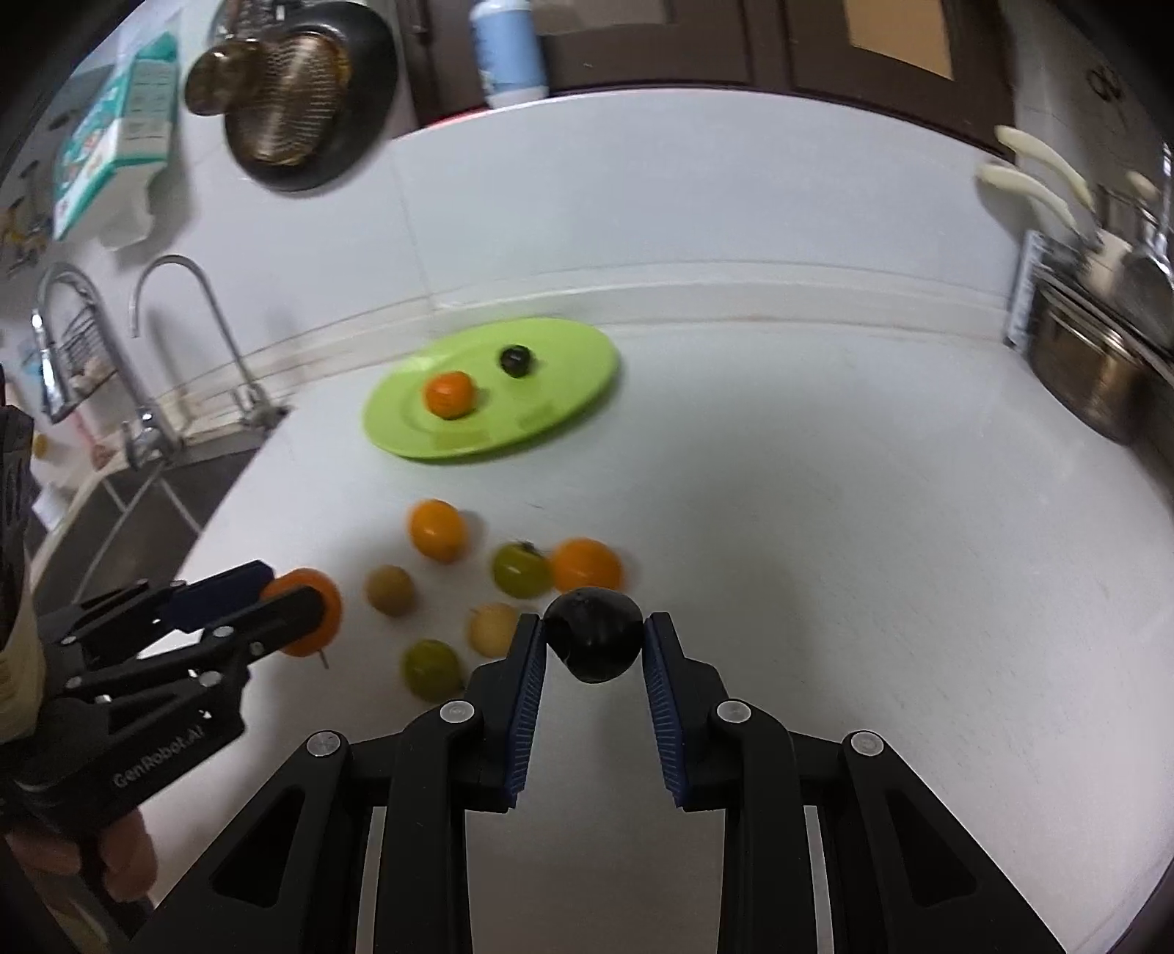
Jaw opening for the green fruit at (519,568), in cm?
2.8

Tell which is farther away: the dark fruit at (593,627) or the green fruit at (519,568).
green fruit

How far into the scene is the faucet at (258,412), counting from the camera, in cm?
40.7

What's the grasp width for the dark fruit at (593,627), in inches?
0.9

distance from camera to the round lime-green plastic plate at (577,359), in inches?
14.4

